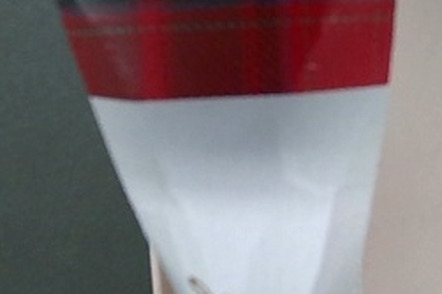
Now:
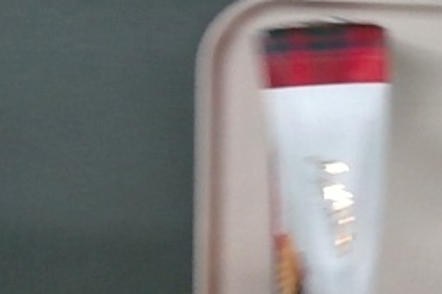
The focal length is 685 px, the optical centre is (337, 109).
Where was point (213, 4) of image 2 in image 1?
out of view
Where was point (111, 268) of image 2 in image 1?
[37, 190]
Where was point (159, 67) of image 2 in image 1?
out of view
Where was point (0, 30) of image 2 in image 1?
out of view
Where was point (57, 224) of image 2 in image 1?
out of view
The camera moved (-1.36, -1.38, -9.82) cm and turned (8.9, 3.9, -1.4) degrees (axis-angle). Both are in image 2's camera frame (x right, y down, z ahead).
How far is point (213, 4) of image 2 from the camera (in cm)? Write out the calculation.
In image 1: out of view, so can't triangulate
Depth by eye ~ 30.6 cm
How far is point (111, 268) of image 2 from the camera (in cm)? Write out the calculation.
In image 1: (37, 190)
Lens distortion: small
With the camera's turn undone = (37, 190) rotated by (-8.9, -3.9, 1.4) degrees = (-34, 297)
Parallax in x = -34 - 111 = -145 px
Pixels from centre = -34 - 337 = -371 px
Depth = (focal length * move right - pixels from centre * move ahead) / parallax = (685 * (-1.36) - (-371) * (-9.82)) / (-145) = (-931.6 - 3643.22) / (-145) = -4574.82 / (-145) = 31.6 cm
